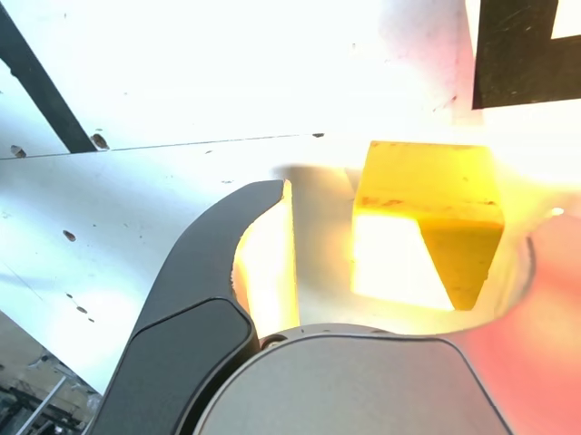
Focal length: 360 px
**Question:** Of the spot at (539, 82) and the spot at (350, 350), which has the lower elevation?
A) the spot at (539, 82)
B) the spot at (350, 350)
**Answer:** A

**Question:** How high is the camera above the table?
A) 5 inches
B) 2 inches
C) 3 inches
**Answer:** A

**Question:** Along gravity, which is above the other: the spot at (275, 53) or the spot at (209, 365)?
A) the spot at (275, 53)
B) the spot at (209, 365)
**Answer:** B

